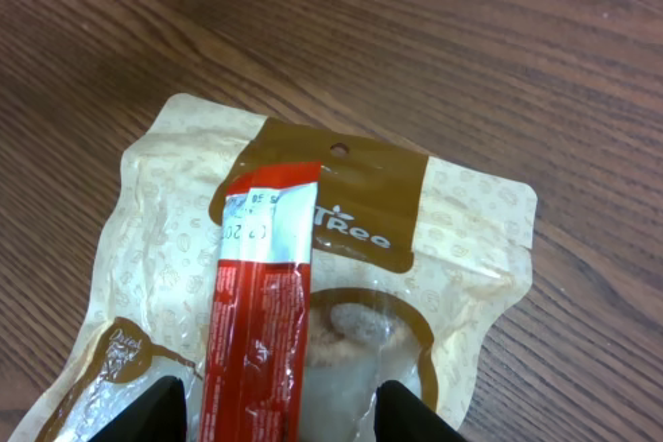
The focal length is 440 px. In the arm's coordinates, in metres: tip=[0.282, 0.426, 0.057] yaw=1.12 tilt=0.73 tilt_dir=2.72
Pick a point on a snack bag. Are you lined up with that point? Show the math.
Snack bag: pixel (425, 223)
Where the gripper would land if lowered vertically: (286, 396)
Gap right in the image: about 0.049 m
Gap up in the image: about 0.058 m
Image right, in the arm's axes = (cos(yaw), sin(yaw)) = (cos(1.12), sin(1.12)) = (0.436, 0.900)
Image up, in the arm's axes = (-sin(yaw), cos(yaw)) = (-0.900, 0.436)
Move = gap right * image right + gap up * image up = 0.049 * (0.436, 0.900) + 0.058 * (-0.900, 0.436) = (-0.031, 0.069) m
New position = tip + move = (0.282, 0.426) + (-0.031, 0.069) = (0.251, 0.495) m
Length of the move = sqrt((-0.031)^2 + 0.069^2) = 0.076 m
Lined up (within 0.02 m)? 0.076 >= 0.02, so no
